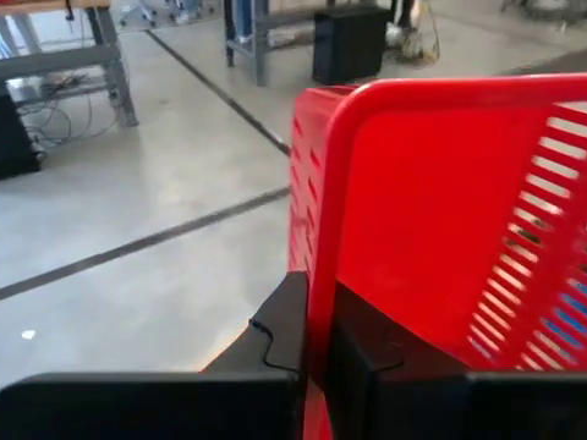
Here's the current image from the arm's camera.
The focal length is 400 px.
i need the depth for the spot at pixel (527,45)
4.12 metres
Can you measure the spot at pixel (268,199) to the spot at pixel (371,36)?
1.92 metres
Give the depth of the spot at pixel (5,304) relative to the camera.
1.60 metres
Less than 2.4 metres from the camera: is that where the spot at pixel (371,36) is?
nope
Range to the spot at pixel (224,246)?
1.88 metres
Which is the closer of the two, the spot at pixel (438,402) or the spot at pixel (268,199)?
the spot at pixel (438,402)
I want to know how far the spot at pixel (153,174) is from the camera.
2.34 metres
